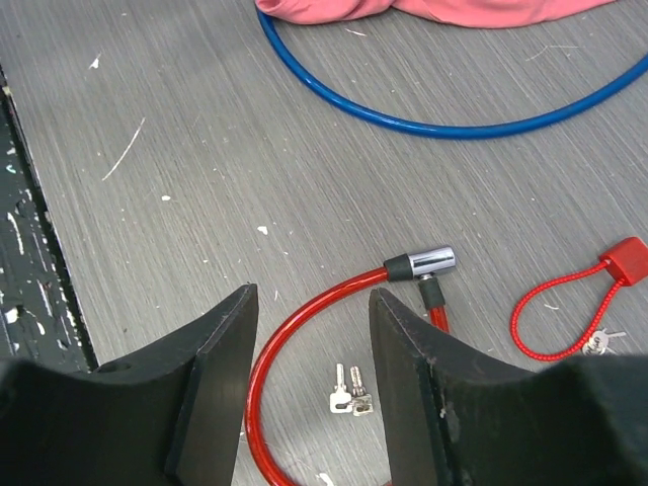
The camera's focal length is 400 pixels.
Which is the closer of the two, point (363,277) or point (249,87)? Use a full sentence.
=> When point (363,277) and point (249,87) are compared by distance to the camera, the closer is point (363,277).
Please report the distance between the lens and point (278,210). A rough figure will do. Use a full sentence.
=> As far as I can tell, point (278,210) is 39 centimetres from the camera.
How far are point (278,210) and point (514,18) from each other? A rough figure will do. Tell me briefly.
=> The Euclidean distance from point (278,210) to point (514,18) measures 32 centimetres.
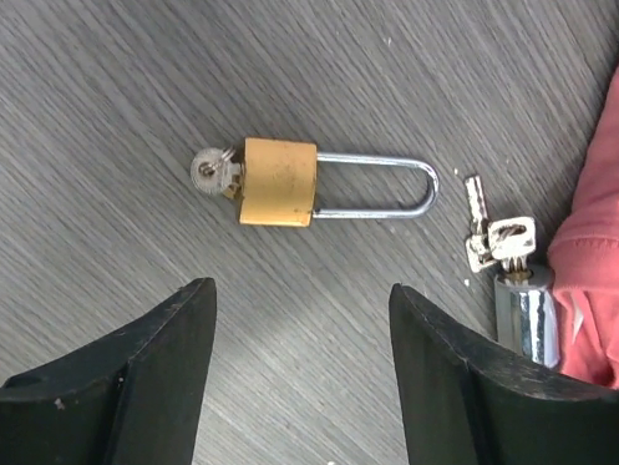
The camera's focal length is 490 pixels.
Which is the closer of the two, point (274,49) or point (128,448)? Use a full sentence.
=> When point (274,49) and point (128,448) are compared by distance to the camera, the closer is point (128,448).
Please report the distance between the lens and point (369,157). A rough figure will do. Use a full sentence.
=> As far as I can tell, point (369,157) is 18 centimetres from the camera.
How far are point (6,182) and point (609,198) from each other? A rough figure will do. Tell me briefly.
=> The Euclidean distance from point (6,182) to point (609,198) measures 22 centimetres.
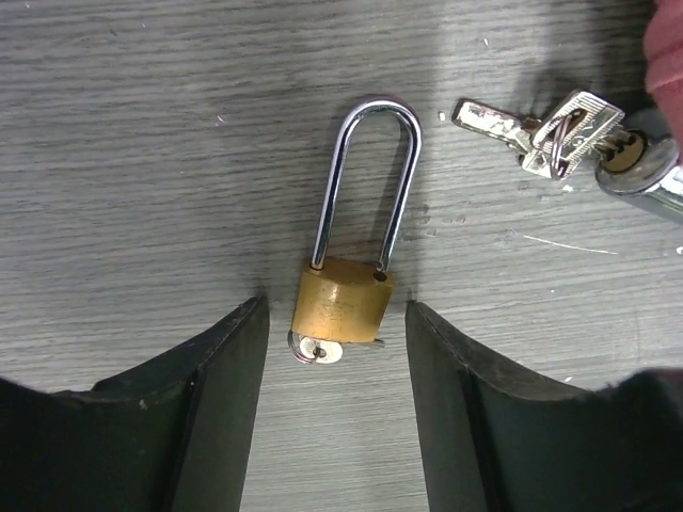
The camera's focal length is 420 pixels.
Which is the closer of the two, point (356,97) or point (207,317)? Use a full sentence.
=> When point (356,97) and point (207,317) are compared by distance to the camera, the closer is point (356,97).
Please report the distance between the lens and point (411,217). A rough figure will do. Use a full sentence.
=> As far as I can tell, point (411,217) is 13 centimetres from the camera.
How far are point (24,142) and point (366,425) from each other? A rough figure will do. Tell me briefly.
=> The Euclidean distance from point (24,142) to point (366,425) measures 17 centimetres.
